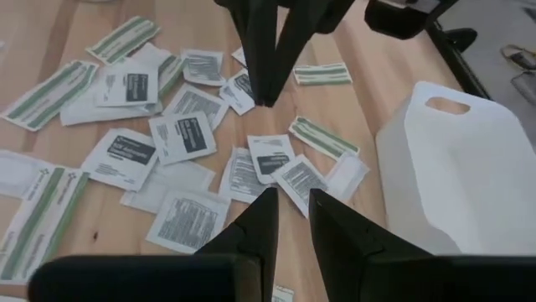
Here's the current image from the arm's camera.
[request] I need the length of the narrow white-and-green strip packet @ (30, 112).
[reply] 8.5 cm
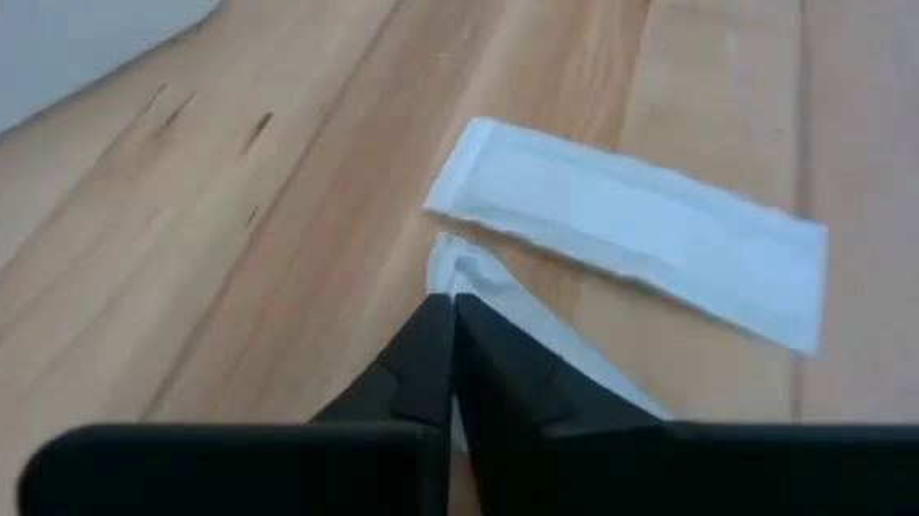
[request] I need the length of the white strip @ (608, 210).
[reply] 9.0 cm
